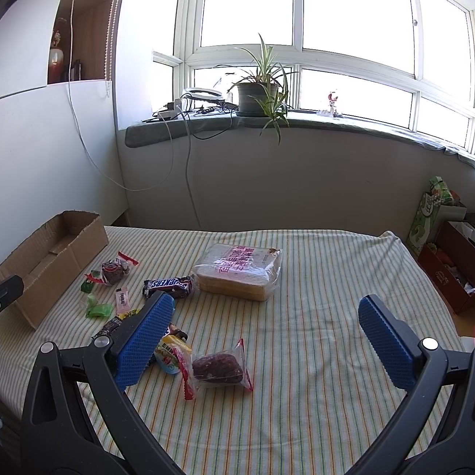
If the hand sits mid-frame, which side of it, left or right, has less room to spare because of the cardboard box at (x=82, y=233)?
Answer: left
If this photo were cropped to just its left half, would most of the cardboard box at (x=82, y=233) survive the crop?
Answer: yes
